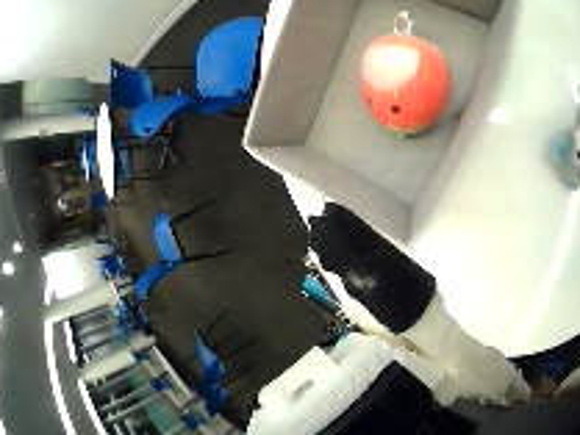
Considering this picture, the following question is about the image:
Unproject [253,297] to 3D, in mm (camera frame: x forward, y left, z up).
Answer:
(2030, 347, -806)

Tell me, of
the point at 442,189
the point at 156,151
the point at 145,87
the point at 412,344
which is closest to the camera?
the point at 442,189

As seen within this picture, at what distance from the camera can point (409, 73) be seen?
16.5 centimetres

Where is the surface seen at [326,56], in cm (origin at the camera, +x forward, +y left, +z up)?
(26.3, -5.9, 24.4)

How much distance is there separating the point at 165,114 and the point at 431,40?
76.0cm

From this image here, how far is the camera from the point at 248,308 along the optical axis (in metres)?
2.134

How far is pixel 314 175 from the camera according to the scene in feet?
0.830

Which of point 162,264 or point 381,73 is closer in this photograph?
point 381,73

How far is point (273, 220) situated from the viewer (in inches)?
65.62

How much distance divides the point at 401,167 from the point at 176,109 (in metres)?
0.675

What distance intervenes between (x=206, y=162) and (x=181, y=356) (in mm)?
4808

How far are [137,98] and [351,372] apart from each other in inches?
79.61

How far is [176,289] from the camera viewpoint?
311.6cm

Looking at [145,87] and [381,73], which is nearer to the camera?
[381,73]

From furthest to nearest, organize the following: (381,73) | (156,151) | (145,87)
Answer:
(156,151)
(145,87)
(381,73)

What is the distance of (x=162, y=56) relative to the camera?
211.0 centimetres

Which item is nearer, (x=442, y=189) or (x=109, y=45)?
(x=442, y=189)

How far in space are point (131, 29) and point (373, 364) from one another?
397.3 centimetres

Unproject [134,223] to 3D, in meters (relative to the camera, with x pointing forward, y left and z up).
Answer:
(3.688, 3.173, -0.208)

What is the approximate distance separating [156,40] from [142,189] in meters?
2.501

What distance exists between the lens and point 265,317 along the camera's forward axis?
2.018m

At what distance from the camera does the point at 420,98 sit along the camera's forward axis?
178 millimetres

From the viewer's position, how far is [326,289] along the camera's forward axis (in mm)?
529
